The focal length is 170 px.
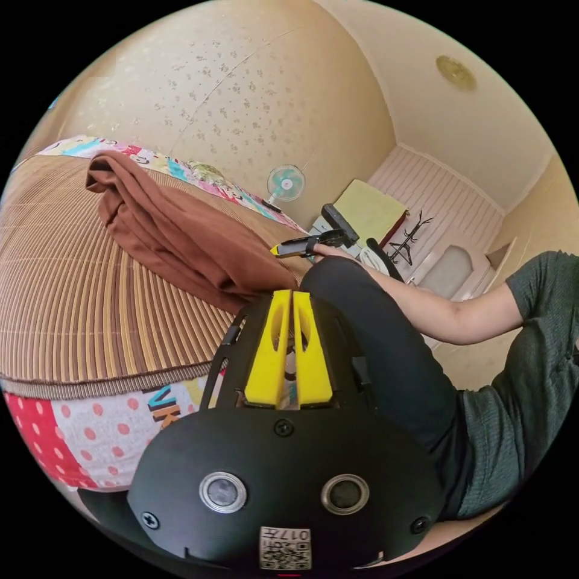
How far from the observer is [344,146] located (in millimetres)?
1828

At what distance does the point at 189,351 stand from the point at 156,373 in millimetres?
45

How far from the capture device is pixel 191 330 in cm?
17.9

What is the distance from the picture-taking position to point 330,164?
77.12 inches

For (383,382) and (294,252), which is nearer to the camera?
(383,382)

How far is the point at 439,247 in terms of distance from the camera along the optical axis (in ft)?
6.966

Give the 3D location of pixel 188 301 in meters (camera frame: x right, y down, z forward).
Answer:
(-0.141, 0.008, 0.208)

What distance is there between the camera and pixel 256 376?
0.225ft

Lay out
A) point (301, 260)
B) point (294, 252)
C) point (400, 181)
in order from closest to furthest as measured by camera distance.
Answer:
1. point (294, 252)
2. point (301, 260)
3. point (400, 181)

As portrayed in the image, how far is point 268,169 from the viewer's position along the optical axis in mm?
1631

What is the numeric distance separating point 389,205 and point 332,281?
8.912 feet

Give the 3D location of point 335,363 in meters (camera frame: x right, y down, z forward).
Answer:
(0.020, 0.032, 0.074)

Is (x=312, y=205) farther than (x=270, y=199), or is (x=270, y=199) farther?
(x=312, y=205)

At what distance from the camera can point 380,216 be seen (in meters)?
2.248

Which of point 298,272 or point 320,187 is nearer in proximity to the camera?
point 298,272

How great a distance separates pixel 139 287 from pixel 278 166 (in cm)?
207.4

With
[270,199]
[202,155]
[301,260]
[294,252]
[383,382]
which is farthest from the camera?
[270,199]

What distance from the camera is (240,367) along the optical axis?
2.81 inches

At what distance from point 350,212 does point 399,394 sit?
277.0 centimetres

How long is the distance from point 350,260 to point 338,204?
267.7 centimetres

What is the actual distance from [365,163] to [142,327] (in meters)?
3.430

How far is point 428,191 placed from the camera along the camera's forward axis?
209.9 cm

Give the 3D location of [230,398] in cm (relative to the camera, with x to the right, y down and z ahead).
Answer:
(-2.5, 4.2, 5.9)
